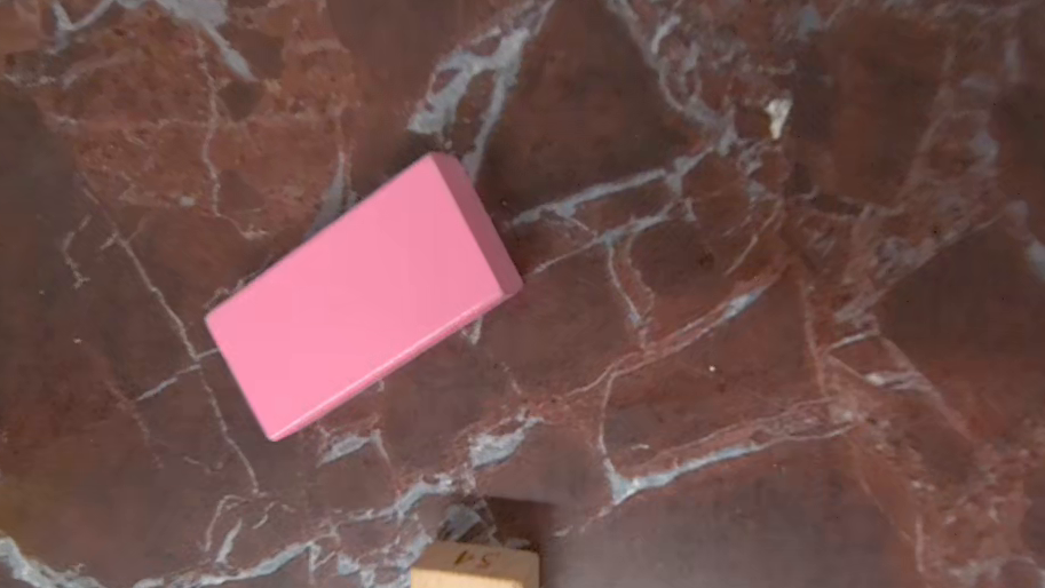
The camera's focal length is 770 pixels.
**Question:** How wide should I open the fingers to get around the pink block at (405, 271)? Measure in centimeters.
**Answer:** Approx. 2.9 cm

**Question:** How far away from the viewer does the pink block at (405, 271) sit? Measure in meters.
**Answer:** Approx. 0.150 m

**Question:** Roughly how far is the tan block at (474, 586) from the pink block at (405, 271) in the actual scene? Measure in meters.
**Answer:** Approx. 0.061 m

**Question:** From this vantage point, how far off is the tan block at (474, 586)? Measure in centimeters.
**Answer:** Approx. 15.8 cm

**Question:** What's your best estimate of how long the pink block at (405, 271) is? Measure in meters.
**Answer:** Approx. 0.063 m

